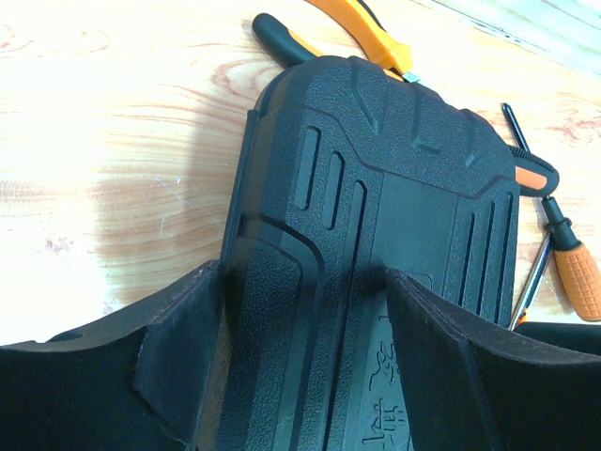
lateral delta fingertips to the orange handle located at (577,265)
20.9 cm right
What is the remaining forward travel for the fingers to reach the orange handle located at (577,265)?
about 8.1 cm
